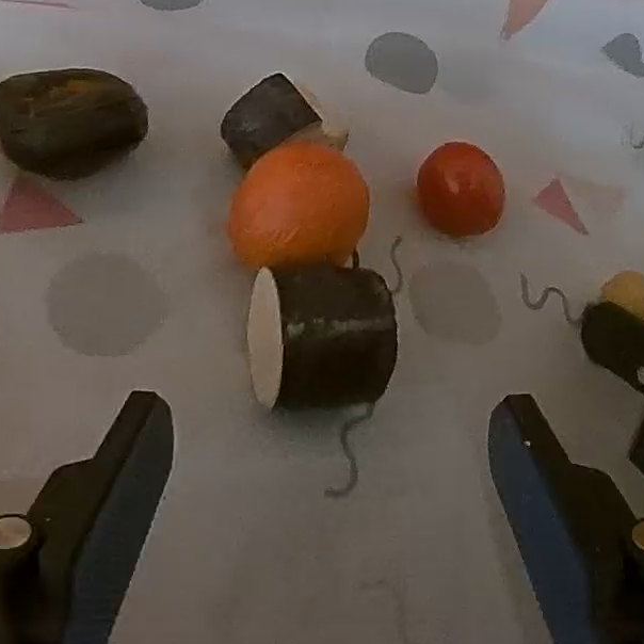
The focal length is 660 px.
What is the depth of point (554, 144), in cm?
25.8
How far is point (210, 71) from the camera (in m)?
0.231
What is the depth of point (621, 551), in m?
0.070
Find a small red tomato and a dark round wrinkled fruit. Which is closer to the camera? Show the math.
Small red tomato: at (461, 187), depth ≈ 20.1 cm
Dark round wrinkled fruit: at (64, 125), depth ≈ 17.0 cm
Compare the depths: 17.0 < 20.1
Closer: dark round wrinkled fruit
